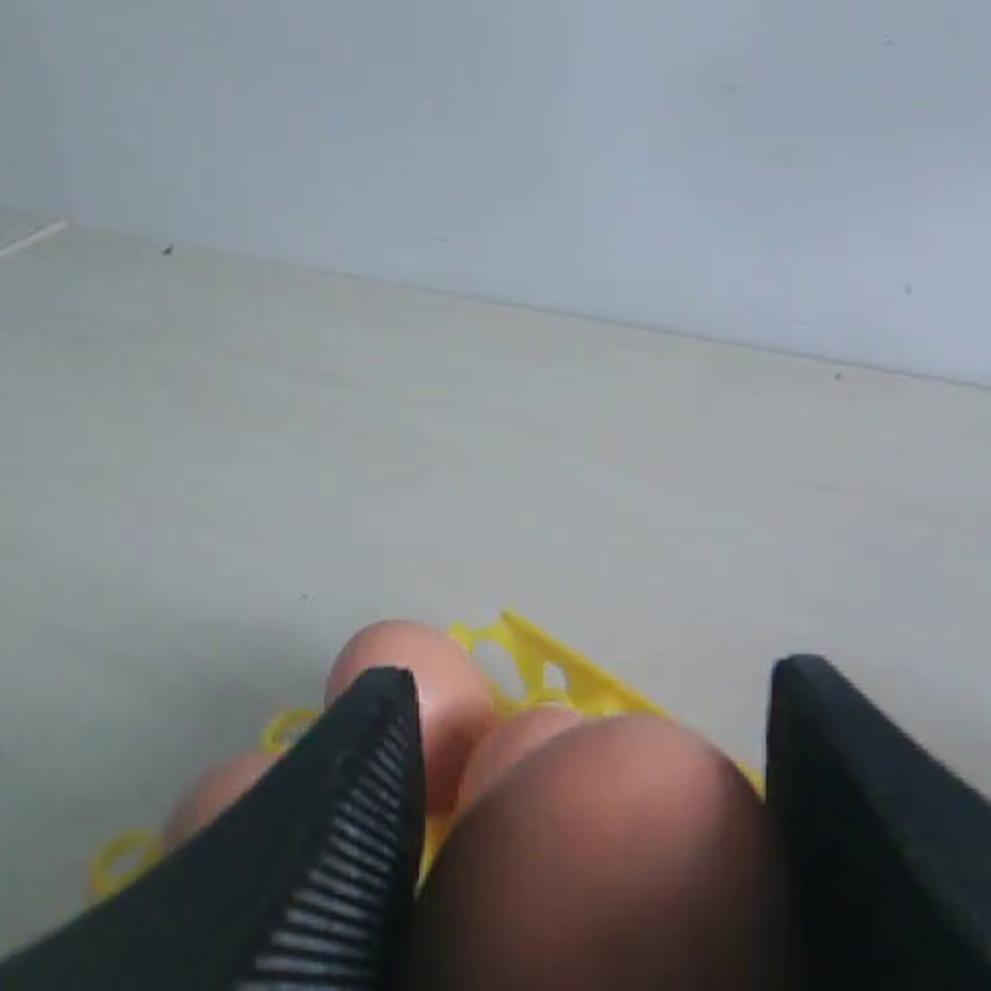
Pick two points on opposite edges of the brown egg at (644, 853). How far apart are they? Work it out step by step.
Real size ≈ 3.3 cm
Edge pixels: (440, 853), (781, 853)
Apparent size = 781 − 440 = 341 px
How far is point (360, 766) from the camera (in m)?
0.09
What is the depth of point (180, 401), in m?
0.52
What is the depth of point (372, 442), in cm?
47.1
